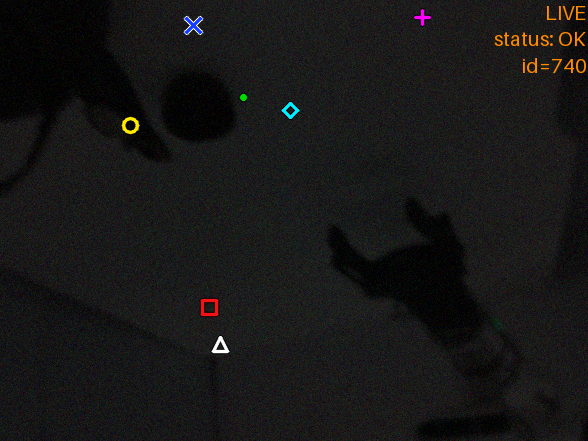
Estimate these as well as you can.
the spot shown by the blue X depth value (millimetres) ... 358
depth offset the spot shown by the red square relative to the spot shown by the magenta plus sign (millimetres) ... 440
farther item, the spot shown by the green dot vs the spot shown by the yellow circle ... spot shown by the green dot
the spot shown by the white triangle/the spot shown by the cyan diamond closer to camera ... spot shown by the cyan diamond
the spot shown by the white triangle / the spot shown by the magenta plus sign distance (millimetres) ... 734
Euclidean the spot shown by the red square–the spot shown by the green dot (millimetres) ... 458
